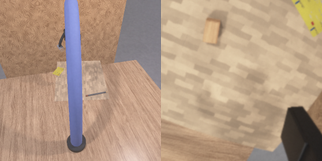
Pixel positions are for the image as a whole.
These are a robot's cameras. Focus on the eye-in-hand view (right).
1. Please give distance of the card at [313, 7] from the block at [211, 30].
0.170 m
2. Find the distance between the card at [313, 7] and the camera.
0.264 m
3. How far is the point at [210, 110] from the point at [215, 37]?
0.152 m
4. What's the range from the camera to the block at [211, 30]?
0.240 m
